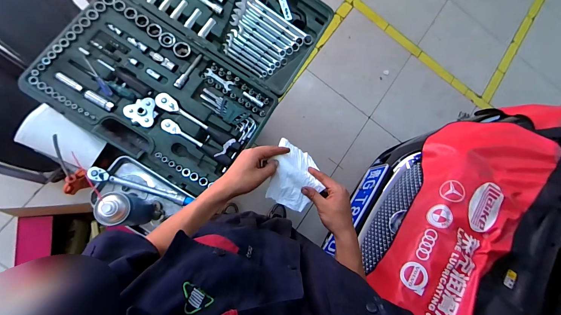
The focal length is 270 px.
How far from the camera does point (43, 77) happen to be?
2.110 feet

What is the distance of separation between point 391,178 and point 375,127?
2.483 feet

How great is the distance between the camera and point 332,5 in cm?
188.6

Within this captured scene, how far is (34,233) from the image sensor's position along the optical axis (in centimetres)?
103.6

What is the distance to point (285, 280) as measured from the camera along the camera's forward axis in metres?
0.379

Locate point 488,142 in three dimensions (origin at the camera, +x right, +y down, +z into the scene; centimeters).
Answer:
(78.7, -5.8, 101.2)

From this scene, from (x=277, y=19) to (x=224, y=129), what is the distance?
1.247 ft

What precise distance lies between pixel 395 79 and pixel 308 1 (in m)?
1.265

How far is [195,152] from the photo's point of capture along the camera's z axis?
691mm

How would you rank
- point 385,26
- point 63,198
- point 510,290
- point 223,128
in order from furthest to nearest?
1. point 385,26
2. point 63,198
3. point 510,290
4. point 223,128

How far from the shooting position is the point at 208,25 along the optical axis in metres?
0.751

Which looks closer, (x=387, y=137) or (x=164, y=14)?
(x=164, y=14)

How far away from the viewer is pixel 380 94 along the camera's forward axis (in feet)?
6.018

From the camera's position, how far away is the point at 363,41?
5.988 feet

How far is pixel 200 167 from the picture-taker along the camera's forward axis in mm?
687

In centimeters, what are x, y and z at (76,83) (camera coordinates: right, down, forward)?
(-50.8, -18.4, 66.7)

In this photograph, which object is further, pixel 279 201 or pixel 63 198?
pixel 63 198

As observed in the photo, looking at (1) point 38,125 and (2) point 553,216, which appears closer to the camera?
(1) point 38,125

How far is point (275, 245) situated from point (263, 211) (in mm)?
1072

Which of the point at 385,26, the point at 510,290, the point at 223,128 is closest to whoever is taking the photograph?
the point at 223,128

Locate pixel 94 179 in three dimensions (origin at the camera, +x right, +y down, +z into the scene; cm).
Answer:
(-43.9, 5.1, 63.0)

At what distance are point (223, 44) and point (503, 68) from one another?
7.347 ft

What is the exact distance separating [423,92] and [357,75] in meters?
0.545
